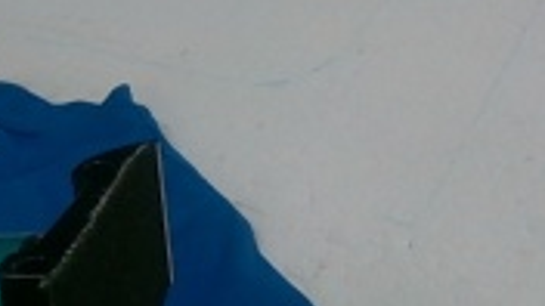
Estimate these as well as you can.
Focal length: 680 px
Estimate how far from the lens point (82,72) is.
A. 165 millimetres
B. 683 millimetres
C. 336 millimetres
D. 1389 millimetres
C.

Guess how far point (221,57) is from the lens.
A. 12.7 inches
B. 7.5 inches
A.

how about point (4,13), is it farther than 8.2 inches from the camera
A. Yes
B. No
A.

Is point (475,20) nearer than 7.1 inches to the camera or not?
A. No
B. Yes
A.

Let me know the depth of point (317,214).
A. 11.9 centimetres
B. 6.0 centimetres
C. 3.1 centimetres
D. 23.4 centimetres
D.

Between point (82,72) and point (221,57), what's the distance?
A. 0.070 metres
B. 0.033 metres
A.

